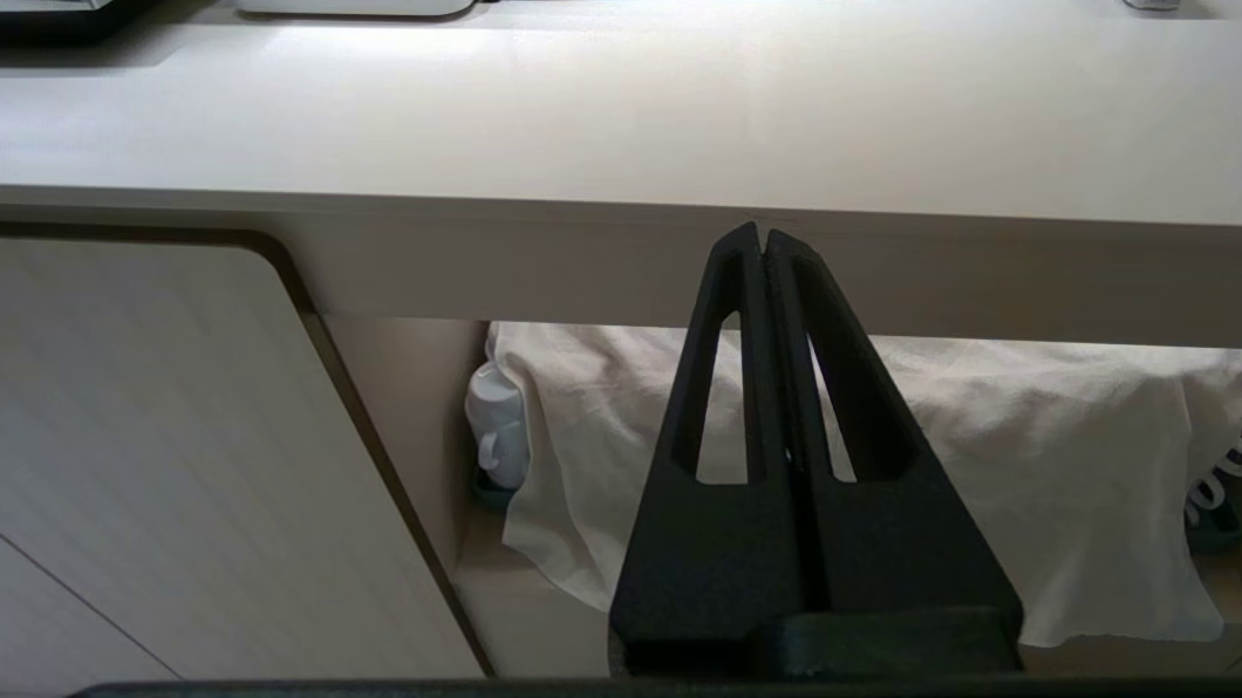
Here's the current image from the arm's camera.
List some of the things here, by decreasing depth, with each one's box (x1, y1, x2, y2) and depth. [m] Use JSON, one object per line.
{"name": "dark green tray", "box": [471, 466, 517, 513], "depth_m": 0.783}
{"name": "white cup", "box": [1188, 475, 1226, 511], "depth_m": 0.753}

